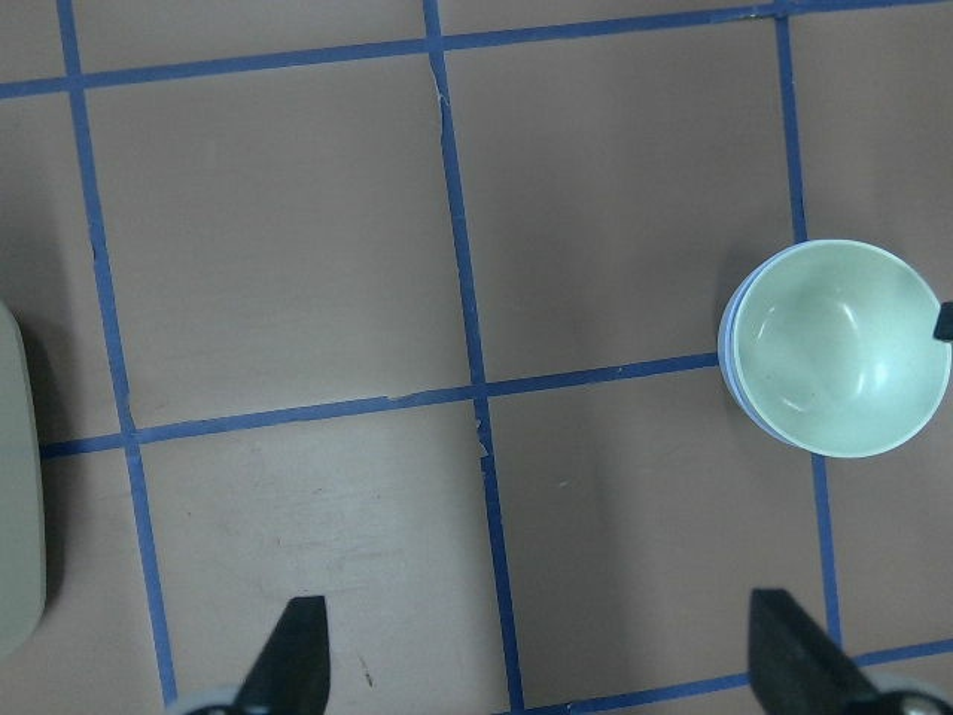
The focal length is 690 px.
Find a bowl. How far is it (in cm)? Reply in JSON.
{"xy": [831, 358], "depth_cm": 48.4}
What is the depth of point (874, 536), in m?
0.51
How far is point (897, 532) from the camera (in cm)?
51.0
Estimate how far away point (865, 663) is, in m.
0.51
